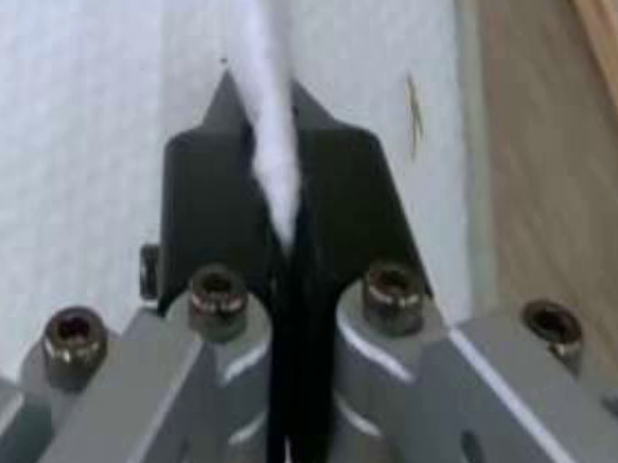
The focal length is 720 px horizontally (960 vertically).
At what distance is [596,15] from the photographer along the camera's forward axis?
289 mm

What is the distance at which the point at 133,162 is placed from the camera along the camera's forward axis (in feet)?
0.492

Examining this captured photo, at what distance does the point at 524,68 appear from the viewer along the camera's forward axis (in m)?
0.286

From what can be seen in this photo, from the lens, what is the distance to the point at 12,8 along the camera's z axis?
146 millimetres

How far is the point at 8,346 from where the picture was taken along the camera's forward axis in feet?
0.477

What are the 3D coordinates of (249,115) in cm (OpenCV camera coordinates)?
(-1.1, -1.6, 12.8)

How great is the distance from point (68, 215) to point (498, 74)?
0.623 feet

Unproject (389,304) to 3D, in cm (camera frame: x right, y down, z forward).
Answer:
(1.0, 0.7, 9.5)

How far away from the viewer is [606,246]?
256 millimetres

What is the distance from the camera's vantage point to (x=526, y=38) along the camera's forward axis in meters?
0.292

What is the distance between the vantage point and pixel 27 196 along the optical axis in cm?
14.7

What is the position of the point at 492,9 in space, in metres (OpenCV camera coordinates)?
(0.074, -0.069, 0.299)

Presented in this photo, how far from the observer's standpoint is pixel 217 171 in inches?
4.59

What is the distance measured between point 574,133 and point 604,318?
56mm
